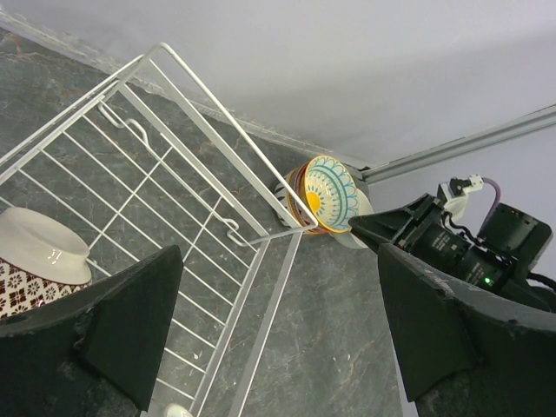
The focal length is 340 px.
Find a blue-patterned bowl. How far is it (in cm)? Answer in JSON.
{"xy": [328, 187], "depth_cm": 57.7}
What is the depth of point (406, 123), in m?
0.637
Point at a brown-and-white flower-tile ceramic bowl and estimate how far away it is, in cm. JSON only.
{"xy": [43, 256], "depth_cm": 19.7}
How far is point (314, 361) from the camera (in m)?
0.548
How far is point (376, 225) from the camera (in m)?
0.497
